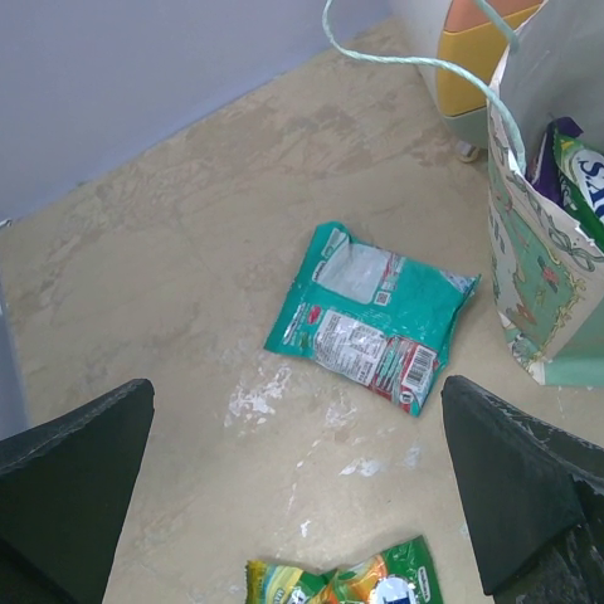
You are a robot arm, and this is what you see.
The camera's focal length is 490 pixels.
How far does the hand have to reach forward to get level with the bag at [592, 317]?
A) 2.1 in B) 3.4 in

B) 3.4 in

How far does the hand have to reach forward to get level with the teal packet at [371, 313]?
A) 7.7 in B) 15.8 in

A) 7.7 in

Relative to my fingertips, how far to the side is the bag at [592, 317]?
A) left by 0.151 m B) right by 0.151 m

B) right by 0.151 m

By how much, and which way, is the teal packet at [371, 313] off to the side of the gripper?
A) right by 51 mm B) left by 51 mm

A) right by 51 mm

